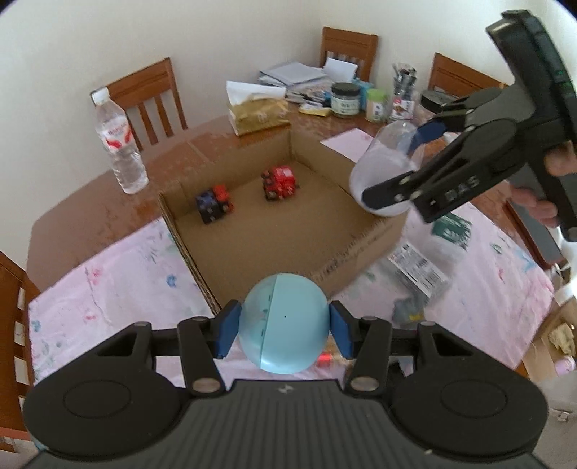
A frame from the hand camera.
Check whether the distance from the camera to pixel <277, 346> is below 6 centimetres. Answer yes or no.
No.
pixel <218, 339> or pixel <139, 66> nearer to camera
pixel <218, 339>
Which one is farther, camera-wise: pixel <246, 281> or pixel <292, 288>?
pixel <246, 281>
Looking at this photo, what's the depth of pixel <312, 391> in cm? Just the number.
5.7
Report the depth value at pixel <153, 111>. (Unit: cm) Just the number.
101.3
